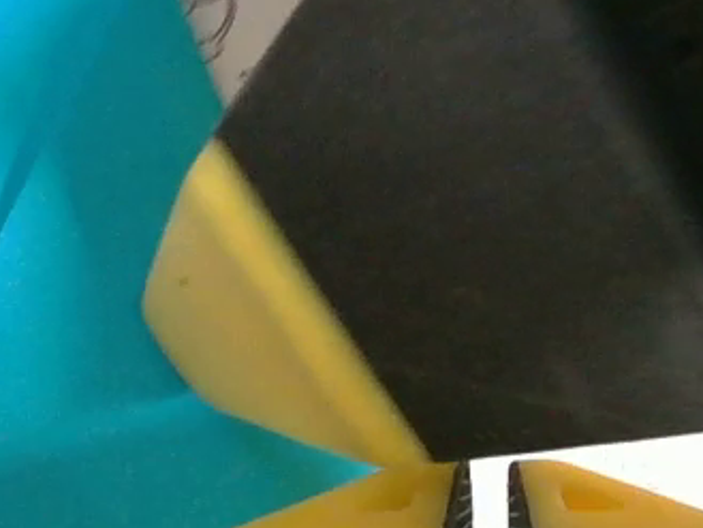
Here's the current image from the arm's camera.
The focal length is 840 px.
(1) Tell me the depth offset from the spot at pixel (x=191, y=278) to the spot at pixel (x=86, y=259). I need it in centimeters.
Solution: ~2.1 cm
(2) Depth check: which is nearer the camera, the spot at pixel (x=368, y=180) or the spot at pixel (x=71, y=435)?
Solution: the spot at pixel (x=368, y=180)
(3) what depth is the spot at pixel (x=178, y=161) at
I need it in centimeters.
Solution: ~11.4 cm
